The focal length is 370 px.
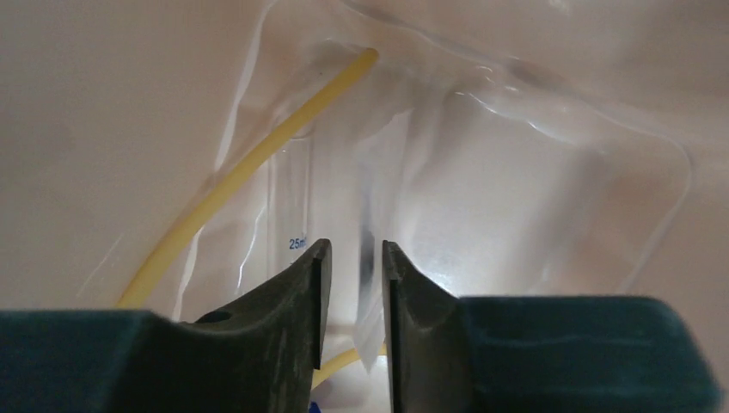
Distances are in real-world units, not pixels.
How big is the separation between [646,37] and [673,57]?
0.015 metres

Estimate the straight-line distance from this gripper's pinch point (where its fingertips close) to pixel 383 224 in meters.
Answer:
0.048

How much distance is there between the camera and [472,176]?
7.43 inches

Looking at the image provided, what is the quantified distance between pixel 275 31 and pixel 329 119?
5.0cm

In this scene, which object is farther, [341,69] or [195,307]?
[195,307]

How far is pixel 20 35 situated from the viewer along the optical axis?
0.622 ft

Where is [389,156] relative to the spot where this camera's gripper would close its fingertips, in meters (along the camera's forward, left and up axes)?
(0.037, -0.015, 0.043)

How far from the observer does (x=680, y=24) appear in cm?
15.6

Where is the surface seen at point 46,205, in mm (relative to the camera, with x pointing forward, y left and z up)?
(212, 187, 0)

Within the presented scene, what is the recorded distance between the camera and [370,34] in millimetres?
178

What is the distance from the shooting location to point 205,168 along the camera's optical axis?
0.200m

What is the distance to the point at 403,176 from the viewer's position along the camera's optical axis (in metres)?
0.189

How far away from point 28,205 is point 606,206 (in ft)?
1.042

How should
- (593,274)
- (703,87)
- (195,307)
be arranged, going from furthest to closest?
(195,307), (593,274), (703,87)

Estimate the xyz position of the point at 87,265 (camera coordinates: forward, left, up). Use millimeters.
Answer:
(219, 169, -36)

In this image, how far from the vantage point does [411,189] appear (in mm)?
190

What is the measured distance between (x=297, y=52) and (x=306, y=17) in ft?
0.054

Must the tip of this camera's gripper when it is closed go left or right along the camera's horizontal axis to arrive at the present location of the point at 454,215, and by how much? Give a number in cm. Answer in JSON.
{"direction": "right", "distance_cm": 4.9}

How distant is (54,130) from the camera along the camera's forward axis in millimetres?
201

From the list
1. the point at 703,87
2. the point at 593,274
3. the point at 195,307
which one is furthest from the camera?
the point at 195,307

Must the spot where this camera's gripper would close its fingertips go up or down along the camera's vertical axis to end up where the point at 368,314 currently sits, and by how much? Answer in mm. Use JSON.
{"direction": "down", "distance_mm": 42}

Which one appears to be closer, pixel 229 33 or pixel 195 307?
pixel 229 33

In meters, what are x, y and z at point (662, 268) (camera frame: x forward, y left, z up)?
(0.194, -0.153, -0.034)

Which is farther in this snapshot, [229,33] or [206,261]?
[206,261]

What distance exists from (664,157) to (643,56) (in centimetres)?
5.1

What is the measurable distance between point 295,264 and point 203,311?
13.2 cm

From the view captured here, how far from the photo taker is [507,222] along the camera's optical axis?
19.4cm
